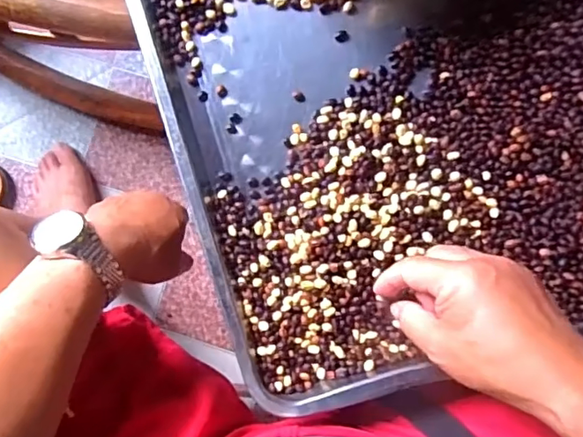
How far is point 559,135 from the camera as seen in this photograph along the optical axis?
447mm

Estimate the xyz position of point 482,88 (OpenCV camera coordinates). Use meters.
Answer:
(0.144, -0.099, 0.458)

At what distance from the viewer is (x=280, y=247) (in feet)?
1.408

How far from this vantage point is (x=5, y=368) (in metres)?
0.288

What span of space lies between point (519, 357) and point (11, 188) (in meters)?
0.760

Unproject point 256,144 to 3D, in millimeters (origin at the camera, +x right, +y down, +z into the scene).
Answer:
(-31, -59, 445)

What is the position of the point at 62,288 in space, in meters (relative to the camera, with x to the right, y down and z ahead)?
(-0.153, 0.046, 0.332)

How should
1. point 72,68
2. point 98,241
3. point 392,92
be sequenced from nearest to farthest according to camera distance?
point 98,241 → point 392,92 → point 72,68

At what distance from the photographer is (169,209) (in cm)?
44.9

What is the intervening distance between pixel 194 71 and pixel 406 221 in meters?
0.209

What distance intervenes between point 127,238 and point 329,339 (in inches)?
7.03

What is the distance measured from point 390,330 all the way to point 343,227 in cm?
9.2

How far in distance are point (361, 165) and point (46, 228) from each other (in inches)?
9.57

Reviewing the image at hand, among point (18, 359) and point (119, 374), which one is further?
point (119, 374)

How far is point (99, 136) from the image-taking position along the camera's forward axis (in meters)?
0.825

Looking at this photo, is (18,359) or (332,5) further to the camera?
(332,5)

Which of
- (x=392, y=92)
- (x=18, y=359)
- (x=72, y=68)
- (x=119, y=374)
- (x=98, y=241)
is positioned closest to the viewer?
(x=18, y=359)

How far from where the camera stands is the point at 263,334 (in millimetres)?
427

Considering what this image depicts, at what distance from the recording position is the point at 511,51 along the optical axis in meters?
0.459

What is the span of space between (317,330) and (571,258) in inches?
7.61

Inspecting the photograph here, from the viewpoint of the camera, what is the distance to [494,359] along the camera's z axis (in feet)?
1.143

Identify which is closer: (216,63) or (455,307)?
(455,307)

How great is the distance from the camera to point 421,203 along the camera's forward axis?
0.437 meters
